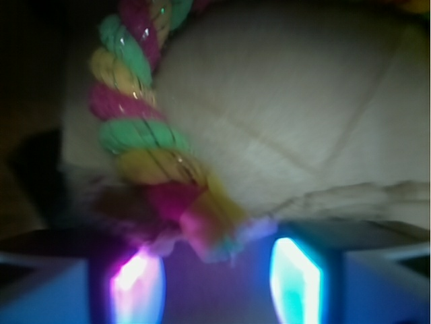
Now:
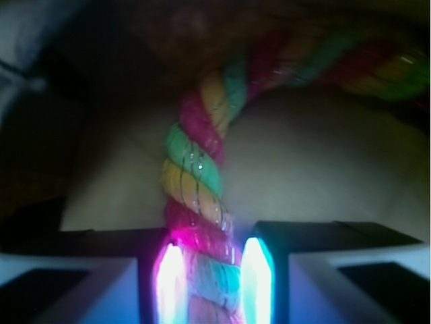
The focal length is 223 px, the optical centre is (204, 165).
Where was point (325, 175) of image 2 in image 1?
[318, 61]
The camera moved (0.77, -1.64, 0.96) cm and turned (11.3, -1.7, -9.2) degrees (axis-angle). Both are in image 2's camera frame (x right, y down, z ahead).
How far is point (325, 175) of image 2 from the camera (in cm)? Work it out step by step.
In image 1: (318, 61)
Lens distortion: small
Corrected for the turn = (318, 61) rotated by (-11.3, 1.7, 9.2) degrees = (330, 128)
Parallax in y = 128 - 175 = -47 px
Pixels from centre = 128 - 165 = -37 px
Depth = (focal length · move down - pixels from centre · move ahead) / parallax = (223 · (-1.64) - (-37) · 0.96) / (-47) = (-365.72 - (-35.52)) / (-47) = -330.2 / (-47) = 7.0 cm
